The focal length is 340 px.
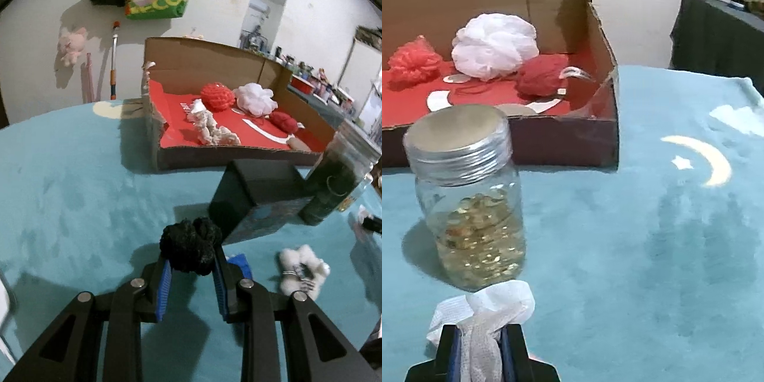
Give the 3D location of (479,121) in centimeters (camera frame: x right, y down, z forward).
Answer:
(-3.3, -2.6, 12.3)

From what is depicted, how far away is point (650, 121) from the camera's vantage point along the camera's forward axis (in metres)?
0.291

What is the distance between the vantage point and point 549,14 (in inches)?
15.13

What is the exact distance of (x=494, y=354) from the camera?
0.339 ft

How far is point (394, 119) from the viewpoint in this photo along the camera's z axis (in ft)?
0.932

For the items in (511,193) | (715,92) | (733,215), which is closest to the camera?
(511,193)

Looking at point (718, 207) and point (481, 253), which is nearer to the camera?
point (481, 253)

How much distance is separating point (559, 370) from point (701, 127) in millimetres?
241

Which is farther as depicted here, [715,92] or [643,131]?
[715,92]

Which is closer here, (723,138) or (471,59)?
(723,138)

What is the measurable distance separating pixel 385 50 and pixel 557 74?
273 mm

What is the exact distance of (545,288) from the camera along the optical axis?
6.12 inches

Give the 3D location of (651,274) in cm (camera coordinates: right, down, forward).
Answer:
(4.0, 3.9, 16.5)

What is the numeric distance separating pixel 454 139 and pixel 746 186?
20.2 cm

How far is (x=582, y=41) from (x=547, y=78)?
0.149 m

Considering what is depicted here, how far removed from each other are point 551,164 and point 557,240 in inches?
2.58

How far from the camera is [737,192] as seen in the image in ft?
0.728

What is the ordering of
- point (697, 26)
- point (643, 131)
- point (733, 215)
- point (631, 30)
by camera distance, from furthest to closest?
point (631, 30)
point (697, 26)
point (643, 131)
point (733, 215)

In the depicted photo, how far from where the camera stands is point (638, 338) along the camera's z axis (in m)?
0.137

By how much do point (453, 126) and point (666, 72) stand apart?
0.347 metres

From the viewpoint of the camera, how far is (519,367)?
0.084m

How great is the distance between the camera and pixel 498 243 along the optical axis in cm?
14.1

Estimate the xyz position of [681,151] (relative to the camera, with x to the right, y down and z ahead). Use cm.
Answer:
(8.4, -3.2, 25.6)
